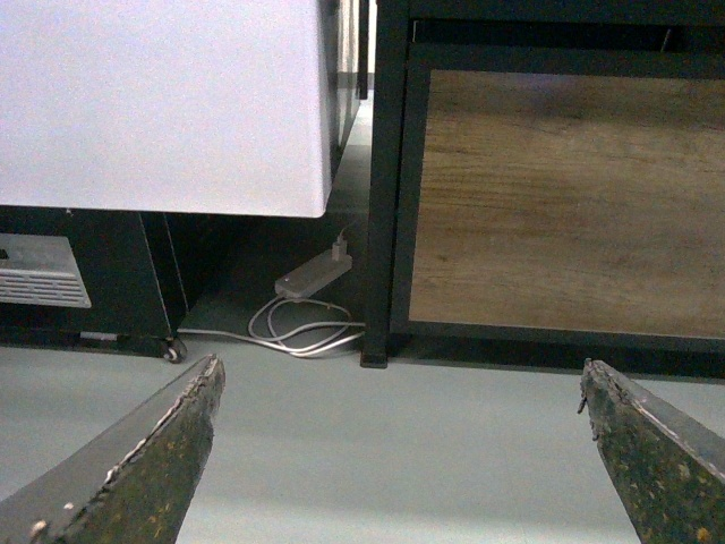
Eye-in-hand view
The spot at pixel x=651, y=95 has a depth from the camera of 0.593 metres.
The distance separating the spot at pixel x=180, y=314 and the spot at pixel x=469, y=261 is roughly 0.589 metres.
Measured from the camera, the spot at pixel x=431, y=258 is 0.758 metres away.
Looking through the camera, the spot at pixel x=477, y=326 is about 0.823 metres away.
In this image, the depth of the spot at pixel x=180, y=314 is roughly 0.928 metres.
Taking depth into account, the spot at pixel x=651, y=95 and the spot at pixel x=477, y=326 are 0.439 metres apart.
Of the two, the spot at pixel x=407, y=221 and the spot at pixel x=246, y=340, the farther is the spot at pixel x=246, y=340.
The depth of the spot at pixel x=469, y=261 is 0.757 metres.
